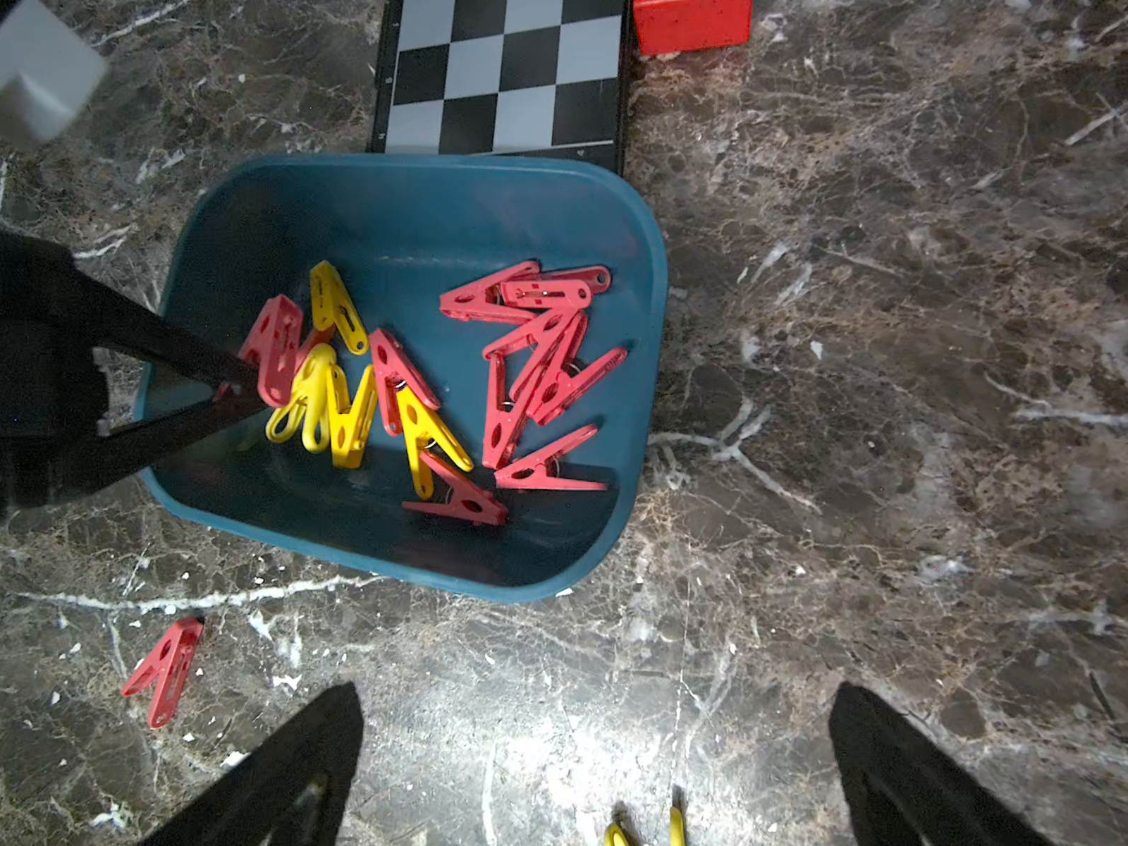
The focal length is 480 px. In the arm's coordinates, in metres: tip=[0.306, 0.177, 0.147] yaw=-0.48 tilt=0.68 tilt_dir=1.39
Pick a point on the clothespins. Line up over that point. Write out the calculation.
Clothespins: pixel (545, 351)
Going straight down, the gripper lands at: (660, 603)
Gap right in the image ≈ -0.054 m
Gap up in the image ≈ 0.115 m
Image right, in the arm's axes = (cos(yaw), sin(yaw)) = (cos(-0.48), sin(-0.48)) = (0.887, -0.462)
Image up, in the arm's axes = (-sin(yaw), cos(yaw)) = (0.462, 0.887)
Move = gap right × image right + gap up × image up = -0.054 × (0.887, -0.462) + 0.115 × (0.462, 0.887) = (0.005, 0.127) m
New position = tip + move = (0.306, 0.177) + (0.005, 0.127) = (0.311, 0.304) m
Distance to move = √(0.005² + 0.127²) = 0.127 m
Lined up to begin with (within 0.02 m)? 0.127 ≥ 0.02, so no
